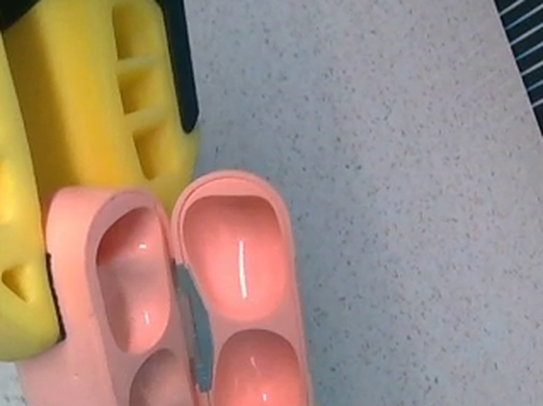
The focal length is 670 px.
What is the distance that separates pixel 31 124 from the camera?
0.443 ft

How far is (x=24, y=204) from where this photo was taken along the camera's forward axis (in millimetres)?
112

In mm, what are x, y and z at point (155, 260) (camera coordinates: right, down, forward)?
(-20, 10, 124)

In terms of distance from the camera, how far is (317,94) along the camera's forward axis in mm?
513

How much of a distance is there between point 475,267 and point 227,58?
0.862ft

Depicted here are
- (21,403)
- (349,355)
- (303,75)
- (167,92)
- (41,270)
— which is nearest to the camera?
(41,270)

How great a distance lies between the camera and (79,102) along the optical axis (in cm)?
12.7

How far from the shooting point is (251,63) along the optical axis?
48.9 cm

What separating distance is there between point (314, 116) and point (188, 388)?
0.394 m

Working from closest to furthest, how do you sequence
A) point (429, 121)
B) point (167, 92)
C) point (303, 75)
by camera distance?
point (167, 92), point (303, 75), point (429, 121)

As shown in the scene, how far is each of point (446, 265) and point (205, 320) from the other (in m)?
0.428

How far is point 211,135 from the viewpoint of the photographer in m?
0.450

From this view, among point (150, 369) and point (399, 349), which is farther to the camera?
point (399, 349)

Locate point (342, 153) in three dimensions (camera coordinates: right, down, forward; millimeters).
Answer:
(55, -38, 506)

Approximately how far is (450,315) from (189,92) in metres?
0.413

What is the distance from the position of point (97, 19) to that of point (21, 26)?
0.053ft

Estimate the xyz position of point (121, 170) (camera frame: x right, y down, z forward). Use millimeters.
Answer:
(-27, -6, 129)

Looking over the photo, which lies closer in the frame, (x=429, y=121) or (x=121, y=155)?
(x=121, y=155)

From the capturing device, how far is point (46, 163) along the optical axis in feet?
0.445

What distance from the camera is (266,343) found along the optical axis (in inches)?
5.09

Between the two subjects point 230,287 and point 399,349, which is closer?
point 230,287

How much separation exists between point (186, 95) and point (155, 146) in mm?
13

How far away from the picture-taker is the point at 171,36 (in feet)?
0.454
